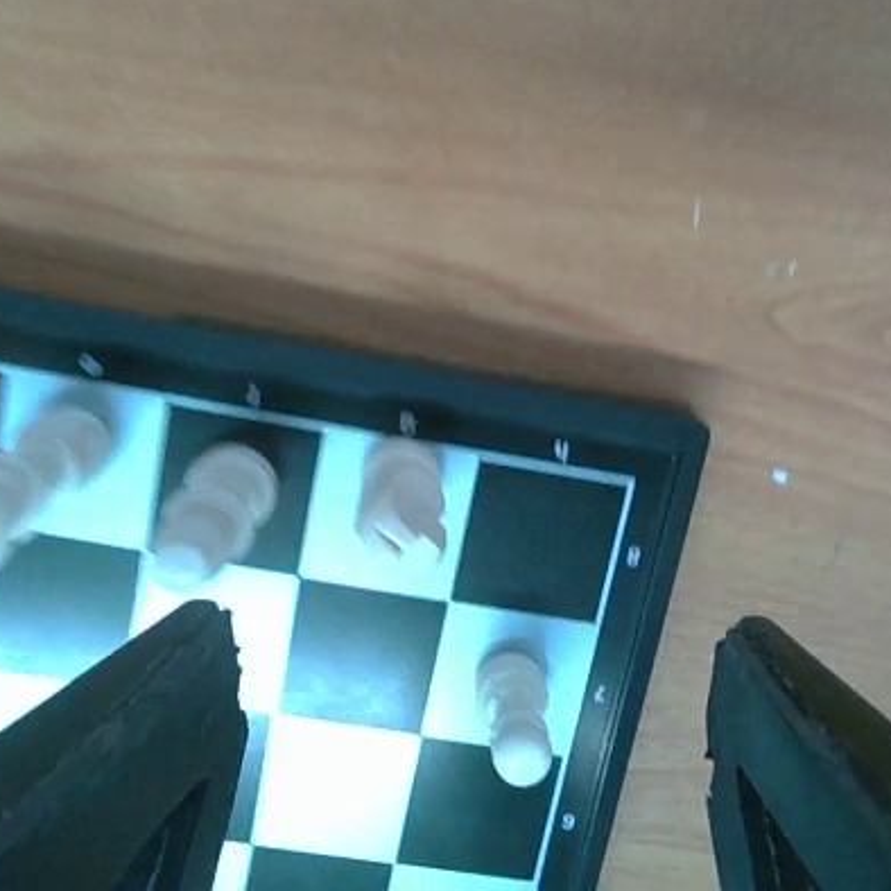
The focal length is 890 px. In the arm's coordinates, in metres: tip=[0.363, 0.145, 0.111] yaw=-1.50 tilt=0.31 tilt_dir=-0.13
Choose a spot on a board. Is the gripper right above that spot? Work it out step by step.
Board: at (369, 788)
Going straight down, the gripper lands at: (459, 453)
Offset right in the image ~ -0.019 m
Offset up in the image ~ -0.075 m
Image right, in the arm's axes = (cos(yaw), sin(yaw)) = (cos(-1.50), sin(-1.50)) = (0.071, -0.997)
Image up, in the arm's axes = (-sin(yaw), cos(yaw)) = (0.997, 0.071)
Move = offset right * image right + offset up * image up = -0.019 * (0.071, -0.997) + (-0.075) * (0.997, 0.071) = (-0.076, 0.014) m
New position = tip + move = (0.363, 0.145) + (-0.076, 0.014) = (0.287, 0.159) m
Distance to move = sqrt((-0.076)**2 + 0.014**2) = 0.077 m
Lined up (within 0.02 m)? 0.077 >= 0.02, so no
